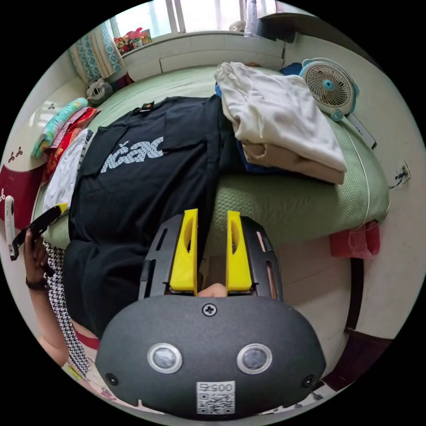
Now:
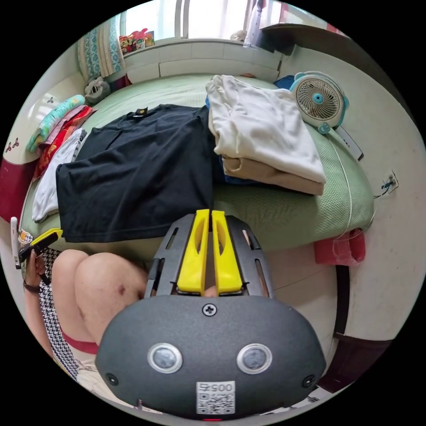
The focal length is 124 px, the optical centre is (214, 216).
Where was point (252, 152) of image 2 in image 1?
[277, 137]
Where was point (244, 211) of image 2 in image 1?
[266, 201]
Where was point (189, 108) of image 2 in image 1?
[197, 99]
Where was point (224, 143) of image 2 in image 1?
[246, 128]
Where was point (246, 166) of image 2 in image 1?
[271, 152]
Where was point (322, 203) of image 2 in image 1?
[342, 192]
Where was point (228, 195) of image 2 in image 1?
[249, 184]
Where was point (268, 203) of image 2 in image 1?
[290, 193]
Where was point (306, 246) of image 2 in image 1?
[324, 238]
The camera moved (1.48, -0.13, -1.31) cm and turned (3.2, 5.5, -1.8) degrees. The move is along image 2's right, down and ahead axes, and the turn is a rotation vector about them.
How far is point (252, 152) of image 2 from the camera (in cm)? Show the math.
In image 1: (277, 137)
Lens distortion: too large to triangulate
Depth by eye ~ 13.5 cm
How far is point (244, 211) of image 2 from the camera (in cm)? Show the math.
In image 1: (266, 201)
Lens distortion: small
With the camera's turn undone = (266, 201) rotated by (-3.2, -5.5, 1.8) degrees = (253, 210)
Shift in x = 253 - 244 = 9 px, too small to triangulate
Depth by eye ~ 21.7 cm
